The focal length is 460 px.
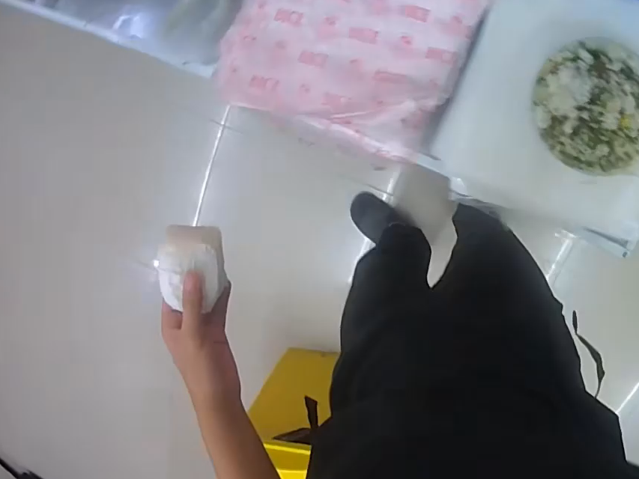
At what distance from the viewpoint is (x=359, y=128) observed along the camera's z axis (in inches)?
20.14

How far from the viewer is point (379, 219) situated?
1.460 meters

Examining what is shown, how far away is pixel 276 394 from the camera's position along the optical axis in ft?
4.525

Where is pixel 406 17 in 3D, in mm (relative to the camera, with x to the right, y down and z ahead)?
(84, -254, 480)

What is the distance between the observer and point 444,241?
1354mm

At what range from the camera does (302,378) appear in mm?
1404

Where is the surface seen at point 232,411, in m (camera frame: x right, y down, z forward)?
(-0.098, 0.168, 0.442)

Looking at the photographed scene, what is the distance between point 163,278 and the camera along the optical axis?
1.467 ft

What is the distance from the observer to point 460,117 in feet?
1.616

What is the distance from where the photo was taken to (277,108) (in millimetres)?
526

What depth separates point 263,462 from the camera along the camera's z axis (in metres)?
0.441
